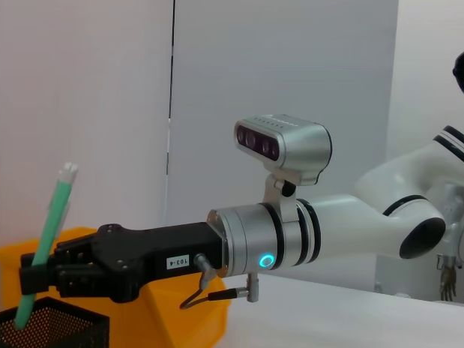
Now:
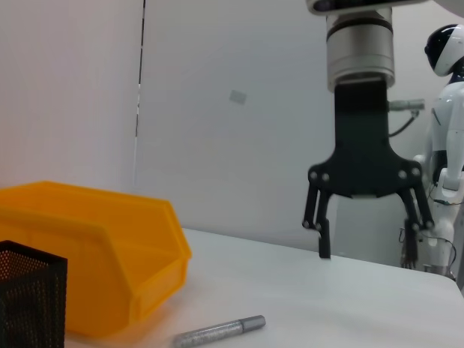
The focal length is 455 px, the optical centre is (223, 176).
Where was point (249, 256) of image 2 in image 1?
[289, 297]
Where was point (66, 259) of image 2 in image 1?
[108, 318]
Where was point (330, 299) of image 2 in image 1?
[380, 345]
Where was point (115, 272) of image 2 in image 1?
[156, 327]
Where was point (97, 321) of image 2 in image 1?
out of view
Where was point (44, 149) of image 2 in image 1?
[79, 195]
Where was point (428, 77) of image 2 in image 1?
[457, 99]
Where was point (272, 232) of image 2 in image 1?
[310, 270]
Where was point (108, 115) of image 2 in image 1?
[140, 157]
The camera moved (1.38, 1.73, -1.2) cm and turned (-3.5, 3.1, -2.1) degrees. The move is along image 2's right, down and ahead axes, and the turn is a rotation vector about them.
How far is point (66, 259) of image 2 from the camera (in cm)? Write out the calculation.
Match in image 1: (108, 318)
Lens distortion: small
Without the rotation = (108, 318) rotated by (3.5, -3.1, 2.1) degrees = (79, 285)
Parallax in y = 285 - 259 = 26 px
Pixels from centre = 285 - 176 = 109 px
Depth = (focal length * move down - pixels from centre * move ahead) / parallax = (455 * 1.73 - 109 * (-1.2)) / 26 = (787.15 - (-130.8)) / 26 = 917.95 / 26 = 35.3 cm
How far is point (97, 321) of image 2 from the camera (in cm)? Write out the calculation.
Match in image 1: out of view, so can't triangulate
Depth by eye ≈ 44.3 cm
